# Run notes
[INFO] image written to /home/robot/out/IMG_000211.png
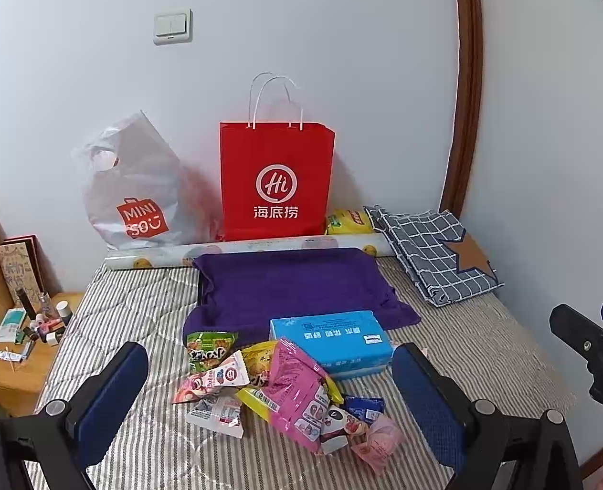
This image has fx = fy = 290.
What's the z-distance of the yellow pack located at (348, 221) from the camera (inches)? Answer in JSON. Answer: {"answer_in": 28.4}
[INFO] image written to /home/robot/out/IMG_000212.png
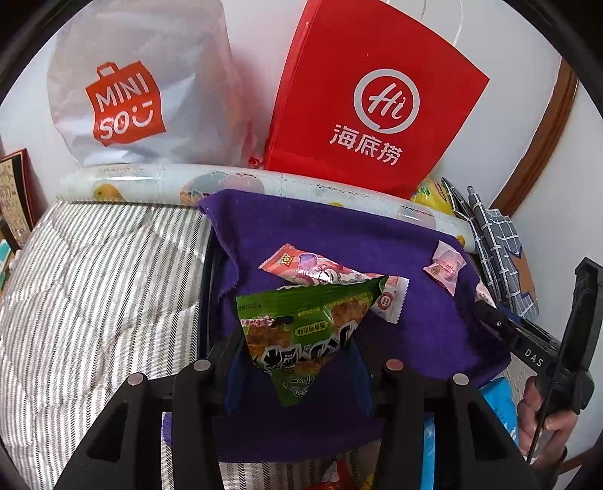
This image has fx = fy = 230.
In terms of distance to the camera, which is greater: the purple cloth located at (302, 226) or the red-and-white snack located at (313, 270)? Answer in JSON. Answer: {"answer": "purple cloth"}
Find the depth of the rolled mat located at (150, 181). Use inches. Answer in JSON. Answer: {"answer_in": 7.2}
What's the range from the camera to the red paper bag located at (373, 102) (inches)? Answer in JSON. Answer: {"answer_in": 8.1}
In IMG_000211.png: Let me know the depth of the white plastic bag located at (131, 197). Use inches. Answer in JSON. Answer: {"answer_in": 19.1}
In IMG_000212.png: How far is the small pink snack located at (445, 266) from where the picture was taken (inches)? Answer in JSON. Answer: {"answer_in": 9.8}
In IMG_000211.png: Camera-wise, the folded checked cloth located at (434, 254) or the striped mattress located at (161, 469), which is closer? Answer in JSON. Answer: {"answer": "striped mattress"}
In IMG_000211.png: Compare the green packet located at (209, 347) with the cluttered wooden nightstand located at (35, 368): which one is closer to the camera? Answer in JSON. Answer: {"answer": "green packet"}
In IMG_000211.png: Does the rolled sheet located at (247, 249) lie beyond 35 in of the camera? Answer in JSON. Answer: {"answer": false}
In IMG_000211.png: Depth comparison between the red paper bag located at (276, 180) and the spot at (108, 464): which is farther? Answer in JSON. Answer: {"answer": "red paper bag located at (276, 180)"}
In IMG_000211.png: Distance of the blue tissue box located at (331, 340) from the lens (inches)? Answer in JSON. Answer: {"answer_in": 14.3}
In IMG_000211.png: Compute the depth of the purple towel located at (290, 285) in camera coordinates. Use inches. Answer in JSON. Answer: {"answer_in": 21.6}
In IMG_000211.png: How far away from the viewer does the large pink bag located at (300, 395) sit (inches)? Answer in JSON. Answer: {"answer_in": 10.5}
